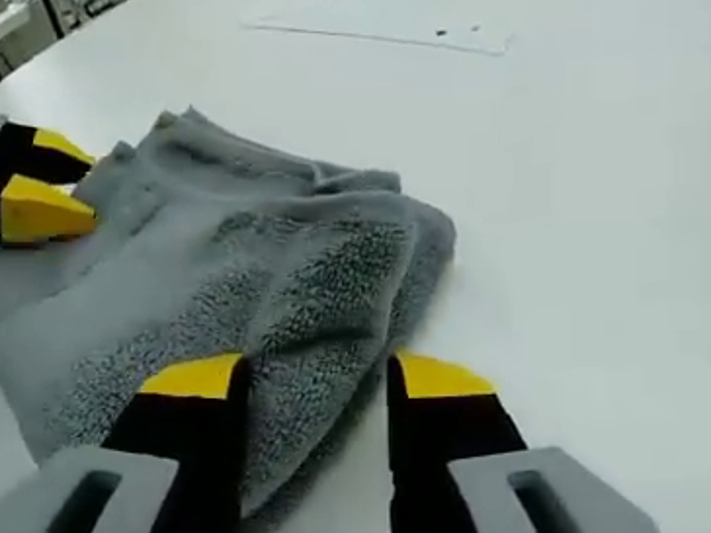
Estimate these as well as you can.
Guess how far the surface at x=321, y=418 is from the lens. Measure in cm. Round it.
11 cm
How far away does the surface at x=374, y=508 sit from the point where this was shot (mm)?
130 mm
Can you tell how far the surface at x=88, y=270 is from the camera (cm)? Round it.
15 cm
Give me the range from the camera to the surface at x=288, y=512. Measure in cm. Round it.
13 cm
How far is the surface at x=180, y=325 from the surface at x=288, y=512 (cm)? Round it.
8 cm
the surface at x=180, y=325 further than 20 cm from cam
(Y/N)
N
